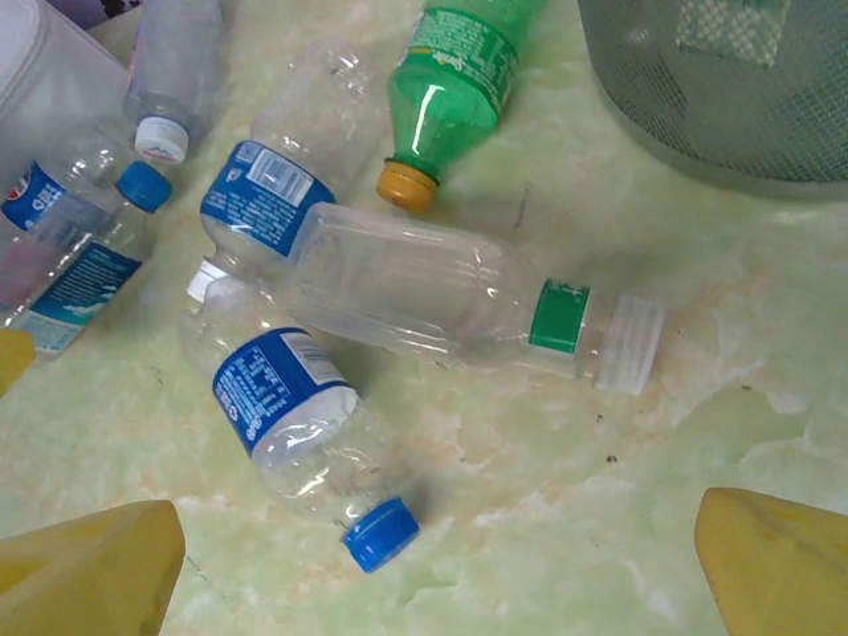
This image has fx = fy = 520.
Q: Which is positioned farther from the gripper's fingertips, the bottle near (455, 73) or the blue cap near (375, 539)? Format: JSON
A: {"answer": "bottle"}
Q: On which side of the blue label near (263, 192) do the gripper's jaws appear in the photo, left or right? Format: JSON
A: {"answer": "right"}
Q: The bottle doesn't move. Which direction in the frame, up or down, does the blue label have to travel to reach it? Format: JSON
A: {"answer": "up"}
